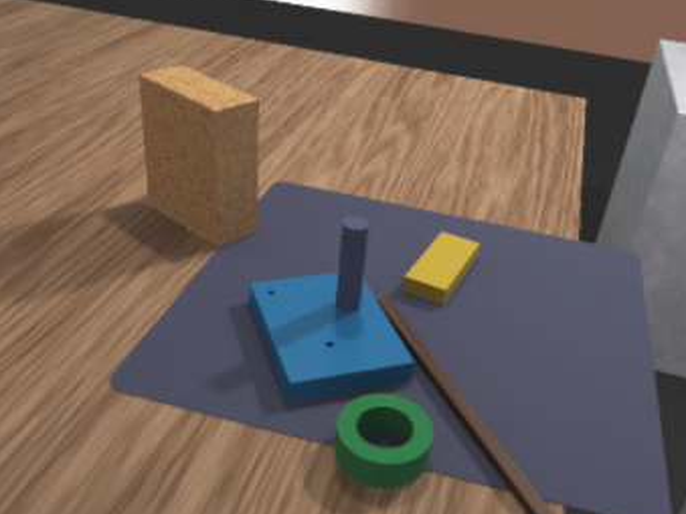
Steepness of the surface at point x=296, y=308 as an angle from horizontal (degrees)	0
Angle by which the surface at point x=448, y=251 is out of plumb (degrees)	90
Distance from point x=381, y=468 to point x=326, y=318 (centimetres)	13.1
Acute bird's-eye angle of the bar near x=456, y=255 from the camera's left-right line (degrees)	63
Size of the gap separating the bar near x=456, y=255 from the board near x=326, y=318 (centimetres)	3.2
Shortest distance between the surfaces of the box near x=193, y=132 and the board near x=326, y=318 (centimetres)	7.3
